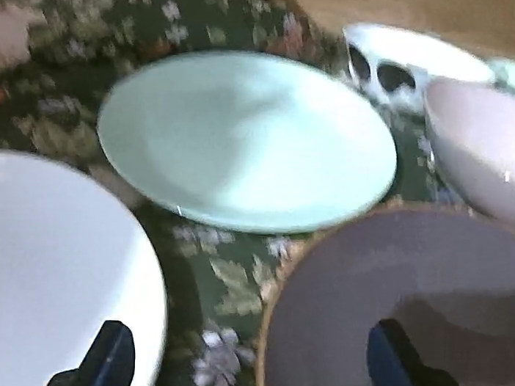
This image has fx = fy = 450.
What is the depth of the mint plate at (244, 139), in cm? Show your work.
Actual size ≈ 17.8 cm
Edges: (96, 122), (396, 162)
Size in pixels = √((396 - 96)² + (162 - 122)²) = 303 px
Depth = focal length × actual size / size in pixels = 450 × 17.8 / 303 = 26.4 cm
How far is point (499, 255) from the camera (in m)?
0.203
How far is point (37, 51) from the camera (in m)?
0.258
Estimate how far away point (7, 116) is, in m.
0.256
